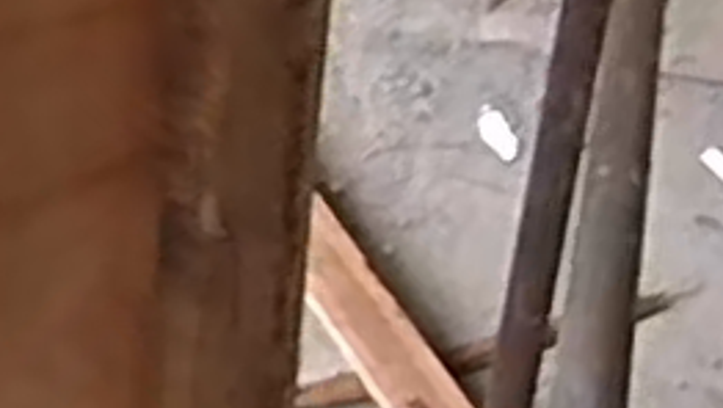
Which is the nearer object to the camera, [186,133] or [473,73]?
[186,133]

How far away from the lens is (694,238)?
1.467 meters

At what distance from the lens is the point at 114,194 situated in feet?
2.091

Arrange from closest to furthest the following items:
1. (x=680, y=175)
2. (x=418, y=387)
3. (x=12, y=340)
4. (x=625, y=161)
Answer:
(x=625, y=161), (x=12, y=340), (x=418, y=387), (x=680, y=175)

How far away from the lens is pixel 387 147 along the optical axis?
1.517 metres

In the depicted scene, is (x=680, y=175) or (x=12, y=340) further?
(x=680, y=175)

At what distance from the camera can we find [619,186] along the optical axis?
48.3 cm

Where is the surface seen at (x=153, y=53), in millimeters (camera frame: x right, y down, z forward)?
(-80, -58, 631)

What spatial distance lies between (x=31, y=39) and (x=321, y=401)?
0.885 meters

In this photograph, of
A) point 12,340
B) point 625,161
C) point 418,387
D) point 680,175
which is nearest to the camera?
point 625,161

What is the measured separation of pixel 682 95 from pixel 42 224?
1.012 m

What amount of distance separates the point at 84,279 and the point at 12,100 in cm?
9.0

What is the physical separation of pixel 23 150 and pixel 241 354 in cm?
14.3

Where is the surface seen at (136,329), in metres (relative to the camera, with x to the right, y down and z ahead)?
(-0.092, 0.052, 0.676)

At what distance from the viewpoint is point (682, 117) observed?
59.44 inches

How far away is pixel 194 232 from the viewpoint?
0.664 metres

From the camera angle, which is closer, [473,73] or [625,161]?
[625,161]

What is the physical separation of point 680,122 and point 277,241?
908 millimetres

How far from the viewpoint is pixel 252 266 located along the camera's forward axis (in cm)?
67.0

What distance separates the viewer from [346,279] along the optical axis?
1.385 meters

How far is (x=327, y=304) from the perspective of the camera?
1396mm

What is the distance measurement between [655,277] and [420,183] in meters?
0.235

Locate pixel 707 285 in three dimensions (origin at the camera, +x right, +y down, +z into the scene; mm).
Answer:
(315, 74, 1445)
